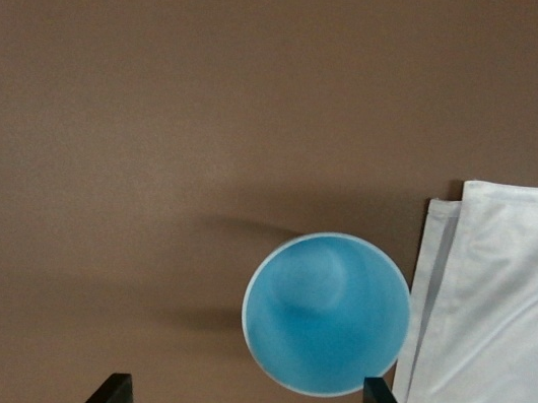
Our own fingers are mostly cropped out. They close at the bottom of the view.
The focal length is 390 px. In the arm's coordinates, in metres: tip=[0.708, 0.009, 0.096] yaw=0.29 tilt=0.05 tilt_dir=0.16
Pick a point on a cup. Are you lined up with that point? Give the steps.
Cup: at (326, 313)
Going straight down, the gripper lands at: (251, 326)
Error right in the picture ≈ 0.050 m
Error up in the picture ≈ 0.008 m
Picture right, in the arm's axes = (cos(yaw), sin(yaw)) = (cos(0.29), sin(0.29)) = (0.958, 0.286)
Picture up, in the arm's axes = (-sin(yaw), cos(yaw)) = (-0.286, 0.958)
Move = error right · picture right + error up · picture up = 0.050 · (0.958, 0.286) + 0.008 · (-0.286, 0.958) = (0.046, 0.022) m
New position = tip + move = (0.708, 0.009) + (0.046, 0.022) = (0.754, 0.031) m
Distance to move = √(0.046² + 0.022²) = 0.051 m
Lined up (within 0.02 m)? 0.051 ≥ 0.02, so no
